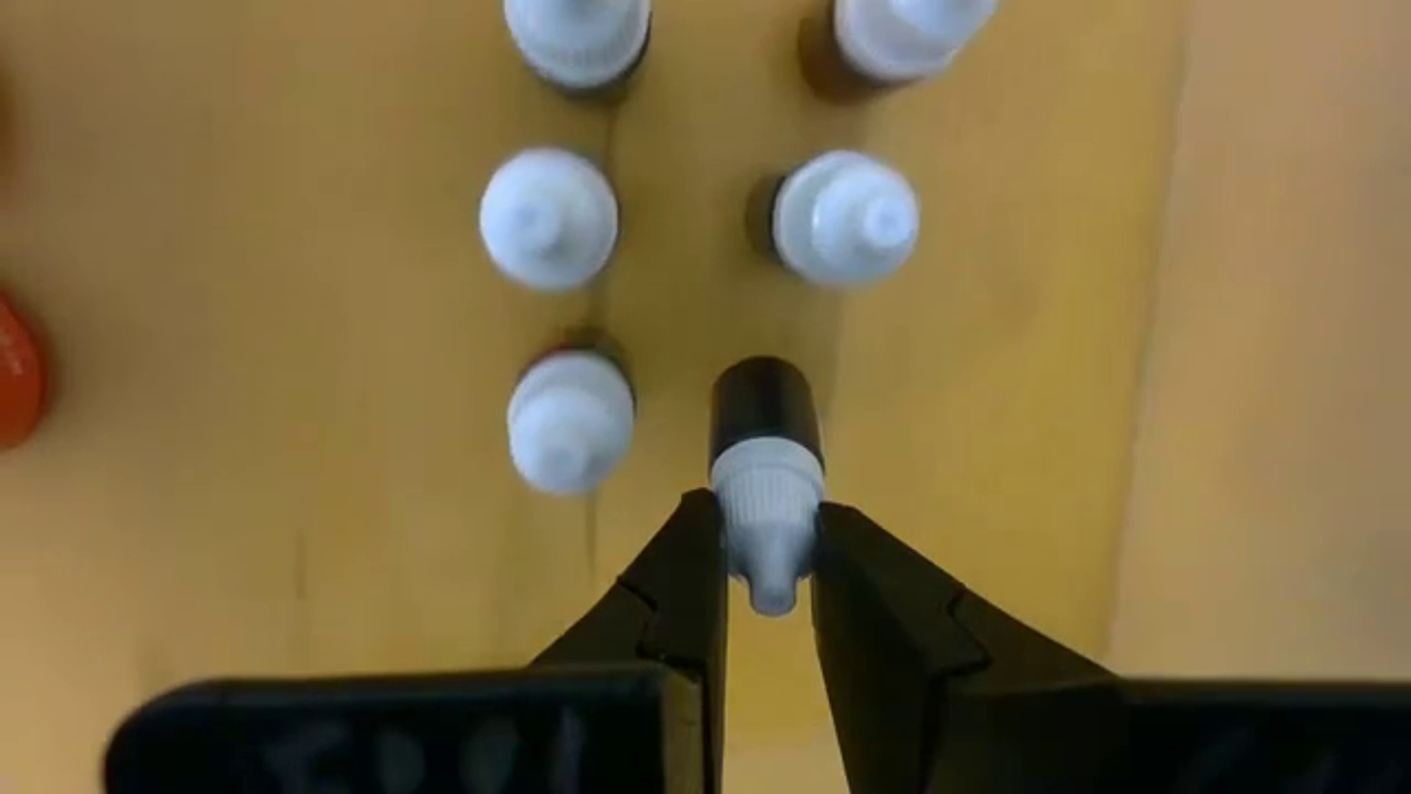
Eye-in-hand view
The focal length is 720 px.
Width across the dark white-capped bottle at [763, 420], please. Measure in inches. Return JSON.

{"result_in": 0.6}

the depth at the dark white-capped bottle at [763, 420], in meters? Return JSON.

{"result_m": 0.112}

